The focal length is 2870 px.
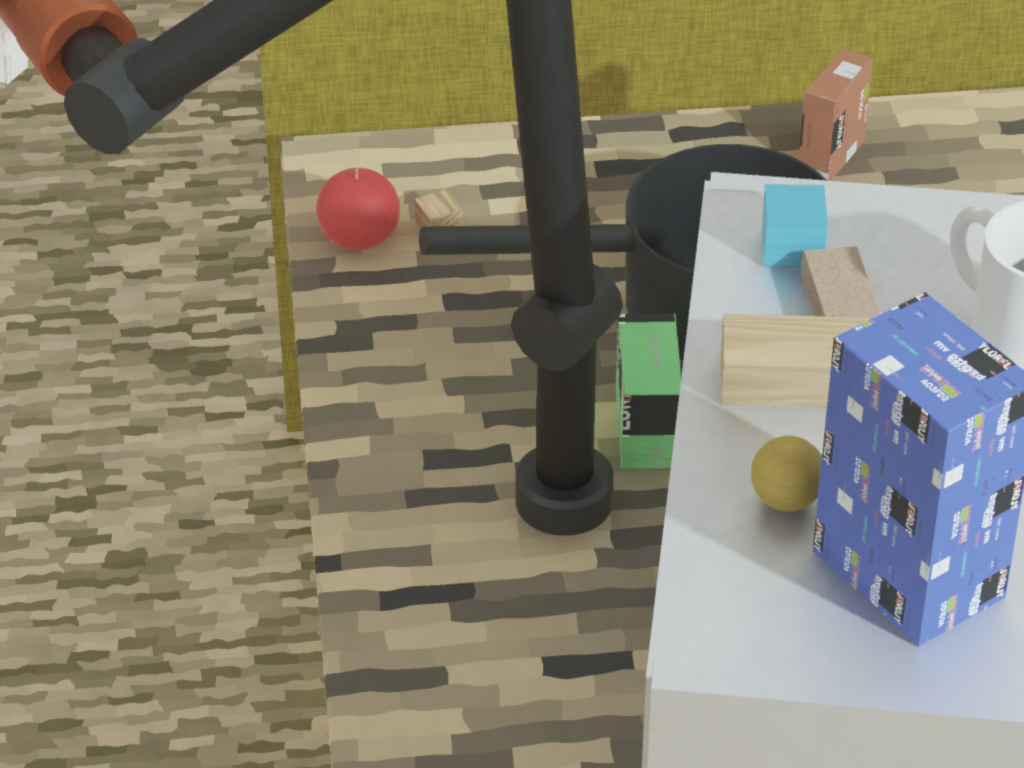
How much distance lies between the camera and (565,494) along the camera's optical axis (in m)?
2.10

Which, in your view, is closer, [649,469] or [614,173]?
[649,469]

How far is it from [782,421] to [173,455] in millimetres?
1480

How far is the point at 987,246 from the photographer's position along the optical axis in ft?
5.48

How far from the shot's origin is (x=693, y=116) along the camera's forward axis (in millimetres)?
2498

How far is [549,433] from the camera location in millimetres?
2068

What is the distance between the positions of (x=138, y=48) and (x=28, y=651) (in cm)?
109.9

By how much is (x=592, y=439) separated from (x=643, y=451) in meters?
0.08

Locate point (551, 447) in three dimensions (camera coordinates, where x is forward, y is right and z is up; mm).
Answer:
(2076, 29, -46)

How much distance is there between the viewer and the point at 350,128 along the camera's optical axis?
283.6cm

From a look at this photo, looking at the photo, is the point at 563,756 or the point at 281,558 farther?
the point at 281,558

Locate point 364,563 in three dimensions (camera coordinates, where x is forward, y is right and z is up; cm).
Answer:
(209.6, -10.8, -13.1)

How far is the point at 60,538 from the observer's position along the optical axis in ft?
9.77

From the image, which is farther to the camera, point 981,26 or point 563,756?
point 981,26

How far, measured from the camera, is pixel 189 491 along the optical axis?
3.03m

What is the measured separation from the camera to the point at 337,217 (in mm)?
2322

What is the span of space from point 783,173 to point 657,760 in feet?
2.77

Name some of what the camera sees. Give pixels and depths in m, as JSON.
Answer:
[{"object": "block", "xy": [437, 210], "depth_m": 2.354}]
